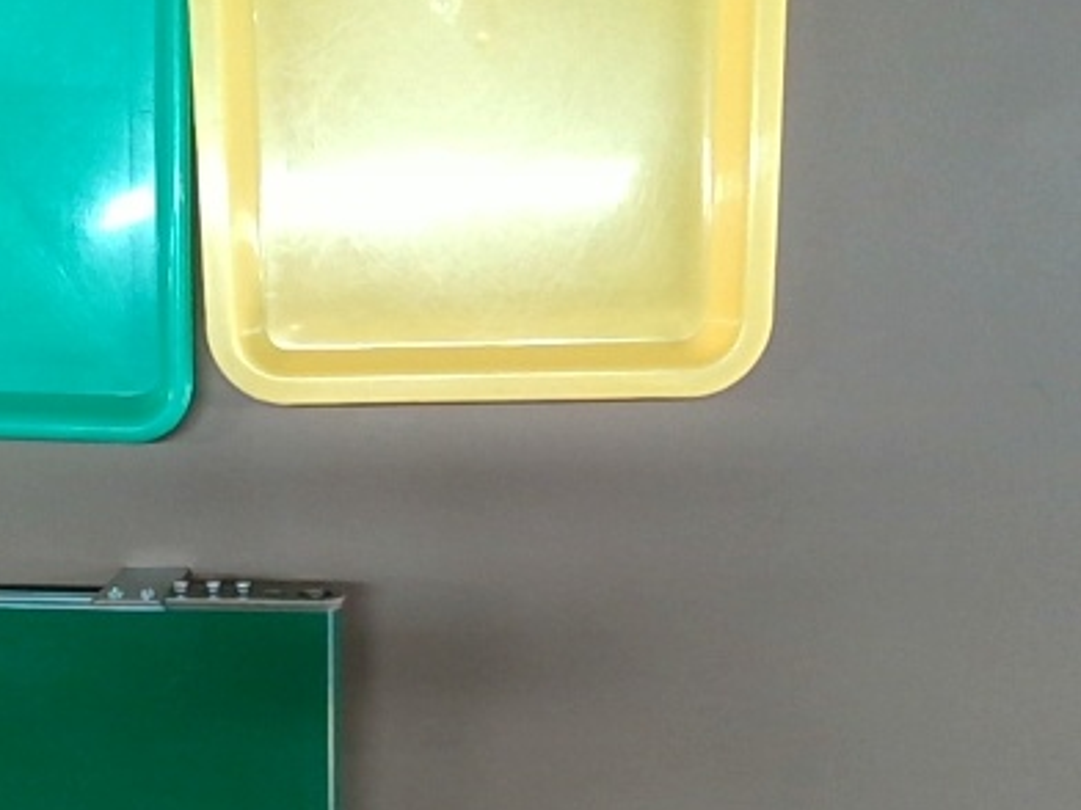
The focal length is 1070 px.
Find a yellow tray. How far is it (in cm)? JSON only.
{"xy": [489, 70], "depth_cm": 50.0}
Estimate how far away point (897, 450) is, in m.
0.528
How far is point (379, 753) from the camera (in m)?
0.568
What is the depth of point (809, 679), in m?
0.552
